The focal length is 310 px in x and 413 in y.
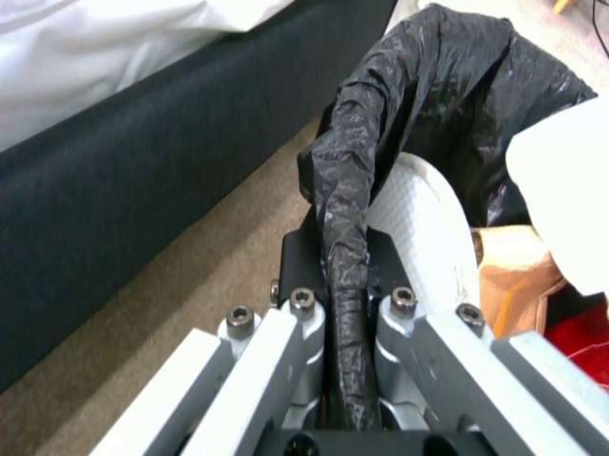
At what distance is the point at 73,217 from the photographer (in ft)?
0.635

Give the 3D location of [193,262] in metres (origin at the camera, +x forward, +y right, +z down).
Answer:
(0.503, -0.177, 0.043)

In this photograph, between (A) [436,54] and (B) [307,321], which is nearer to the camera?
(B) [307,321]

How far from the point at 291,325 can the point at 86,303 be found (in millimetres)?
241

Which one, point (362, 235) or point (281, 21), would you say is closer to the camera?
point (362, 235)

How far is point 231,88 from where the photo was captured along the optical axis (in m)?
0.251

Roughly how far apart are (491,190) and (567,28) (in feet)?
5.126

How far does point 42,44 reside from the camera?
0.129m

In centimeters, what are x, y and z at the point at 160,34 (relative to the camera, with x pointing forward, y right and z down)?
(17.5, -8.1, -8.2)

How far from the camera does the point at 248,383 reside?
6.8 centimetres

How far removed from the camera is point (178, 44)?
194 millimetres

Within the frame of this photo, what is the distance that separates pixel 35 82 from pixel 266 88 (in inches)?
7.17

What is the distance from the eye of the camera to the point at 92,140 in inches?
7.10

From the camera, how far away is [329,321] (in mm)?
101

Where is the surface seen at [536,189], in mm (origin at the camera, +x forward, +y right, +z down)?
(164, 124, -15)

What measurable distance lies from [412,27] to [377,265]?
0.095 m

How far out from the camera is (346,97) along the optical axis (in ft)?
0.439

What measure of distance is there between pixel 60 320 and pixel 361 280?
24.8 centimetres

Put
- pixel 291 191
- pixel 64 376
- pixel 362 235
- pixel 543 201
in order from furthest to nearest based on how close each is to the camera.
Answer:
pixel 291 191, pixel 64 376, pixel 543 201, pixel 362 235

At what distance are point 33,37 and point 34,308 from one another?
0.487ft

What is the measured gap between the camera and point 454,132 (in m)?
0.182

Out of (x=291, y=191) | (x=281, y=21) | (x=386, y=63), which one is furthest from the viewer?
(x=291, y=191)

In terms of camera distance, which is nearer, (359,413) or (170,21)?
(359,413)
